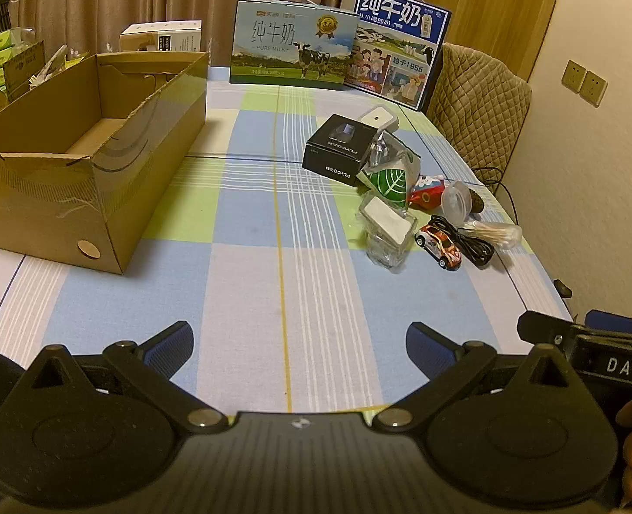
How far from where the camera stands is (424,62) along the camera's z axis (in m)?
0.64

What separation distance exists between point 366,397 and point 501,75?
3.276 feet

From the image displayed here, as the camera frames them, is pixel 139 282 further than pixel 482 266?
No

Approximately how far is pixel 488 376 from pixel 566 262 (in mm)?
987

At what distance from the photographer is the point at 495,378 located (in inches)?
3.15

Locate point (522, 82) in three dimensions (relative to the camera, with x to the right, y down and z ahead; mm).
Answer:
(687, -560, 792)

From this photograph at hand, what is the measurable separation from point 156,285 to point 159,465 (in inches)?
10.16

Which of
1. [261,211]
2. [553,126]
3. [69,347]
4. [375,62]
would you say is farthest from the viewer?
[553,126]

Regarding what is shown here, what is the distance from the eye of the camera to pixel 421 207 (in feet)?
1.45

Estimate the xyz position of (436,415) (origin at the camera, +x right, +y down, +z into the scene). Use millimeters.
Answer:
(27, 36, 63)

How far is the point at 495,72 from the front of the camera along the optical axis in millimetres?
757

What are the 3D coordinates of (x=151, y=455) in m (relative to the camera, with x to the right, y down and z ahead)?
(-0.029, 0.036, 0.045)

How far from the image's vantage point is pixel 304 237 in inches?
13.99

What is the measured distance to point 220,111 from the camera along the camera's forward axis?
0.54m

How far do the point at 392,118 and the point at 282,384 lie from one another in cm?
47.8

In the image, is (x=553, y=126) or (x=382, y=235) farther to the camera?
(x=553, y=126)

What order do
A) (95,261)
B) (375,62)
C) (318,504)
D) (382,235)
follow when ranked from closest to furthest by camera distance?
(318,504)
(95,261)
(382,235)
(375,62)

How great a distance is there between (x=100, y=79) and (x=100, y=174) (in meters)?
0.38

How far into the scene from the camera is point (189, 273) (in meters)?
0.29

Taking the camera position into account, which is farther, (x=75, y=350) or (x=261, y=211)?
(x=261, y=211)

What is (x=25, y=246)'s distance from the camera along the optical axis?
0.772 feet

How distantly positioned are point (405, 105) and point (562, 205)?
0.58m

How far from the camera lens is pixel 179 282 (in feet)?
0.92
